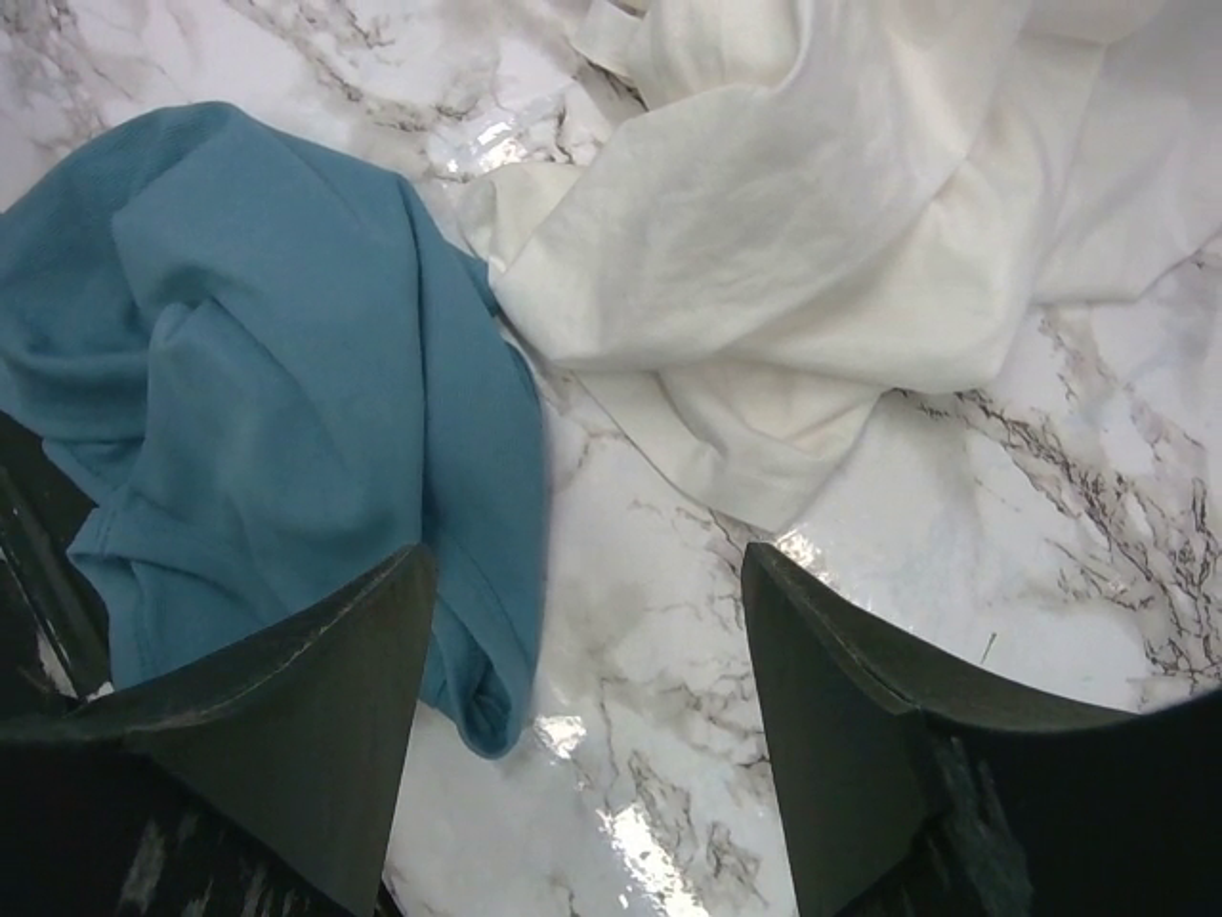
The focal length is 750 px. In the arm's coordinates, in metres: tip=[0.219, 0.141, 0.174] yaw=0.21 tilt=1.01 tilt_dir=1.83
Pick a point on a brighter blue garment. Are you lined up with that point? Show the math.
Brighter blue garment: at (252, 352)
Going straight down, the gripper lands at: (632, 566)
Error right in the picture ≈ -0.130 m
Error up in the picture ≈ 0.076 m
Picture right, in the arm's axes = (cos(yaw), sin(yaw)) = (cos(0.21), sin(0.21)) = (0.978, 0.208)
Picture up, in the arm's axes = (-sin(yaw), cos(yaw)) = (-0.208, 0.978)
Move = error right × picture right + error up × picture up = -0.130 × (0.978, 0.208) + 0.076 × (-0.208, 0.978) = (-0.143, 0.047) m
Target = tip + move = (0.219, 0.141) + (-0.143, 0.047) = (0.076, 0.188) m
Distance to move = √((-0.143)² + 0.047²) = 0.151 m
Lined up (within 0.02 m)? 0.151 ≥ 0.02, so no
